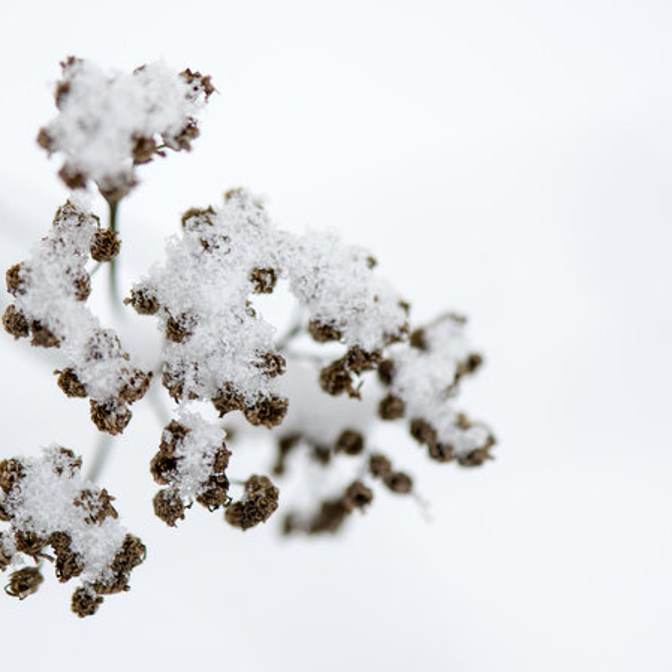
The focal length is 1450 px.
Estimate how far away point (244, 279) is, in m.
0.18
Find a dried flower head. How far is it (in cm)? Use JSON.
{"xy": [213, 355], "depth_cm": 17.6}
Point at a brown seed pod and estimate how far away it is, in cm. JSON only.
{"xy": [253, 503], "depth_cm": 18.6}
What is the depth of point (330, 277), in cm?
18.7
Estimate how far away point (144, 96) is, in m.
0.16
